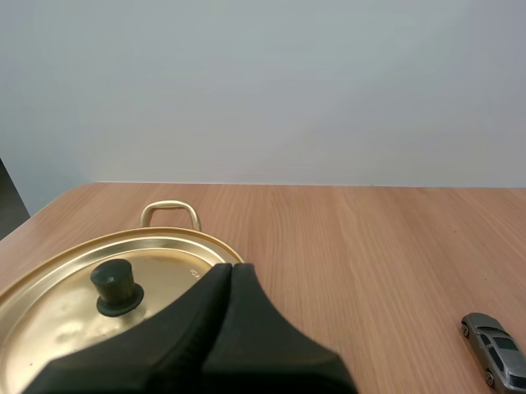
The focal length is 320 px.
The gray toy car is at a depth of 22 cm.
